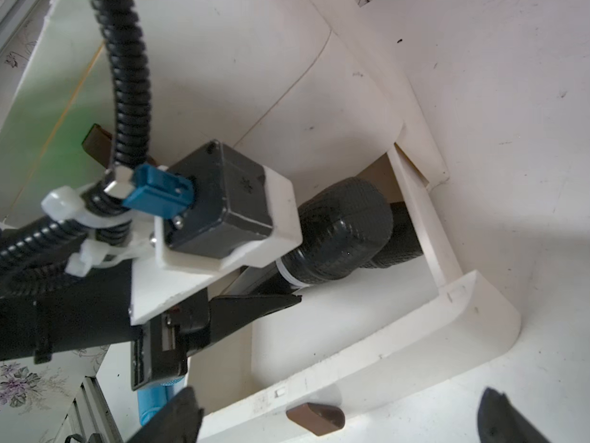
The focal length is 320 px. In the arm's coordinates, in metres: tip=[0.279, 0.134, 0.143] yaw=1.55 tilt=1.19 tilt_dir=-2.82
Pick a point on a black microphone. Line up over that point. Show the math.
Black microphone: at (344, 231)
Spot straight below the gripper: (491, 434)
Gap right in the image ≈ -0.017 m
Gap up in the image ≈ 0.079 m
Image right, in the arm's axes = (cos(yaw), sin(yaw)) = (cos(1.55), sin(1.55)) = (0.021, 1.000)
Image up, in the arm's axes = (-sin(yaw), cos(yaw)) = (-1.000, 0.021)
Move = gap right × image right + gap up × image up = -0.017 × (0.021, 1.000) + 0.079 × (-1.000, 0.021) = (-0.079, -0.015) m
Goal = tip + move = (0.279, 0.134) + (-0.079, -0.015) = (0.200, 0.119) m
Length of the move = √((-0.079)² + (-0.015)²) = 0.080 m
Lined up before the move (within 0.02 m)? 0.080 ≥ 0.02, so no
